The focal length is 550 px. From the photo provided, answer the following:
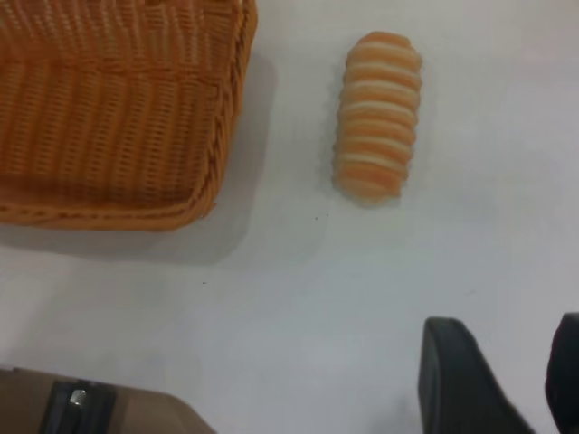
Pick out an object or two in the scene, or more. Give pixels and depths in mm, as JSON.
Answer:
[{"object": "bread", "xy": [377, 116], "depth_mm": 424}]

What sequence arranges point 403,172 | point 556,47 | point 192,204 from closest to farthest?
1. point 192,204
2. point 403,172
3. point 556,47

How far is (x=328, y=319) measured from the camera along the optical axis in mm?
420

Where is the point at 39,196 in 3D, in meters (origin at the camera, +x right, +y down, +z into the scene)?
(-0.202, -0.020, 0.456)

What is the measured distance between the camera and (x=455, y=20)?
1.621ft

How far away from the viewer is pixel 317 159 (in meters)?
0.463

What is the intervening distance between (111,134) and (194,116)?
72 mm

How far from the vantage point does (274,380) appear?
0.410 meters

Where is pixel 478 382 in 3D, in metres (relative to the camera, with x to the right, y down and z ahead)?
(0.034, 0.028, 0.097)

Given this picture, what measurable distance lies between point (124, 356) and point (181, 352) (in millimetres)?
44

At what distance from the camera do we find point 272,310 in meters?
0.426

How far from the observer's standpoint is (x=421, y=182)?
44.9cm

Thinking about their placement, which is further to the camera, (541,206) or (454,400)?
(541,206)

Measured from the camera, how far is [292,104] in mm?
482

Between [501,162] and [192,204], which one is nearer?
[192,204]

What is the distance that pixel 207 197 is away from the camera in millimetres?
367

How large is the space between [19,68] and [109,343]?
267 mm

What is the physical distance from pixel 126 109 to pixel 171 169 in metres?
0.073
